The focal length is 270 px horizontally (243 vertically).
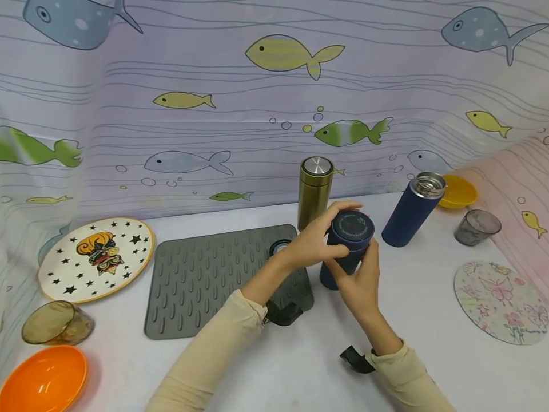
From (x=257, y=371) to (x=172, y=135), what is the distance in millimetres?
492

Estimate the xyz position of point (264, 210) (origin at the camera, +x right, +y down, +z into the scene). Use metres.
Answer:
(-0.026, 0.014, 0.688)

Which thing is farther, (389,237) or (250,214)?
(250,214)

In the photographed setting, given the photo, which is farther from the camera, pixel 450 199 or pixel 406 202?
pixel 450 199

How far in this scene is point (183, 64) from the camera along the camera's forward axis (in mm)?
401

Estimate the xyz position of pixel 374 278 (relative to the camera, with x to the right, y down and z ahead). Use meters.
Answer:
(0.153, 0.123, 0.399)

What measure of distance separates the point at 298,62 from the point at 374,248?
0.34 meters

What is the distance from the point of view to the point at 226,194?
2.161 ft

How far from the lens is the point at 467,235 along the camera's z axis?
1.946ft

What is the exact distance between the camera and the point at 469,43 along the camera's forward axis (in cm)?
42.3

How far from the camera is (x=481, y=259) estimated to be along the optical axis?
0.58 metres

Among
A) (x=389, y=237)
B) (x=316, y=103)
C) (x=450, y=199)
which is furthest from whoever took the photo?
(x=450, y=199)

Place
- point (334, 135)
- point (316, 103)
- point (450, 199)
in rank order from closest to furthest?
point (316, 103)
point (334, 135)
point (450, 199)

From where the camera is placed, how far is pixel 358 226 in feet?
1.26

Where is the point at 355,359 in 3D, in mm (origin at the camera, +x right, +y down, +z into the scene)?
(126, 265, 406)

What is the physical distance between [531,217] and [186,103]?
0.73 m

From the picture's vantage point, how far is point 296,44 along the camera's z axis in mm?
393

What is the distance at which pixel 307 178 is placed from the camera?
1.619 ft

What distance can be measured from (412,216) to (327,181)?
20.4 cm

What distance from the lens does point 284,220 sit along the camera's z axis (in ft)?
2.13

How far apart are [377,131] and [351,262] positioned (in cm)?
32.5

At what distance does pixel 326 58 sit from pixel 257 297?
0.41 meters

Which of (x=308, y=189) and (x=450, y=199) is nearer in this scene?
(x=308, y=189)
